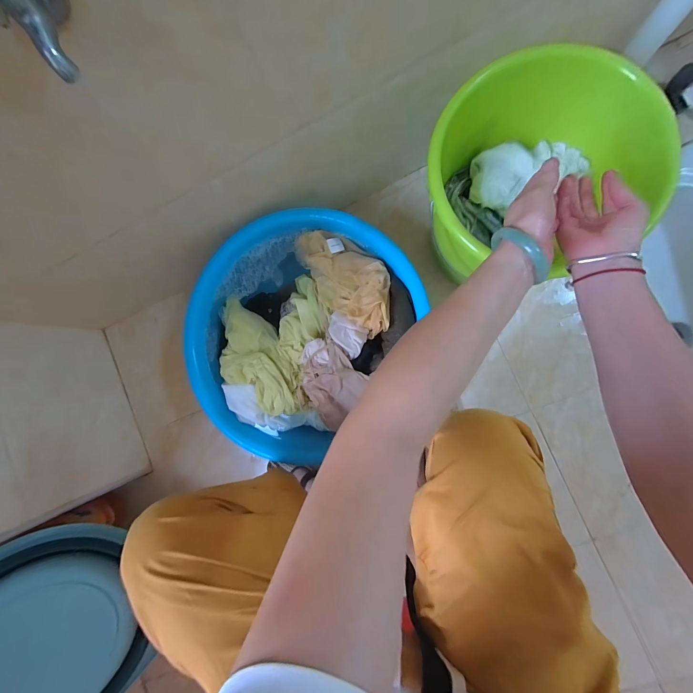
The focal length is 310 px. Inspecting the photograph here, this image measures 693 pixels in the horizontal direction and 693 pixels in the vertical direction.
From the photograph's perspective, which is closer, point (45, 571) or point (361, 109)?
point (361, 109)

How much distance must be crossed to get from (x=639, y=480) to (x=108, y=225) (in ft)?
2.533

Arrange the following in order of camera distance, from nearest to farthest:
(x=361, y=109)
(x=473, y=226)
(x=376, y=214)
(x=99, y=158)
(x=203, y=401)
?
1. (x=99, y=158)
2. (x=361, y=109)
3. (x=473, y=226)
4. (x=203, y=401)
5. (x=376, y=214)

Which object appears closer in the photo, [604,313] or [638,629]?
[604,313]

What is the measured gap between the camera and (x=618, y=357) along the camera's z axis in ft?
0.960

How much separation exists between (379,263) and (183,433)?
0.684m

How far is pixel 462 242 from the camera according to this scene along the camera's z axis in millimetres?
449

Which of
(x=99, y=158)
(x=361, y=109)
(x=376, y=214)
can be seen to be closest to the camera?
(x=99, y=158)

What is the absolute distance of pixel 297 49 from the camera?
0.388 metres

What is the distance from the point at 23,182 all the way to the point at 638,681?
139.1 centimetres

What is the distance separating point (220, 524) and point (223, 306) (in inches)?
17.08

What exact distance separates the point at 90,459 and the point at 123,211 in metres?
0.574

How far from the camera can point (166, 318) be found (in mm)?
860

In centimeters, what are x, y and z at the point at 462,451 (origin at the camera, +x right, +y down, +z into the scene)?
(11.0, 10.0, 29.7)

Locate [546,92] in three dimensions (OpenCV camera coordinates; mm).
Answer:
(306, -389, 480)

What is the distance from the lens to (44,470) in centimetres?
63.2

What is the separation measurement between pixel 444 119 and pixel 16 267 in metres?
0.717

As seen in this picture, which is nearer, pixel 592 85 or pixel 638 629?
pixel 592 85

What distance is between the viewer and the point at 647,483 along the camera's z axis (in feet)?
0.854

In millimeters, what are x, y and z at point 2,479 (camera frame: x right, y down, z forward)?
(-623, 241, 567)

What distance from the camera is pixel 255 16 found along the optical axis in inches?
13.00

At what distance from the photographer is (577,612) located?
280mm

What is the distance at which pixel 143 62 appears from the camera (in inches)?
13.17
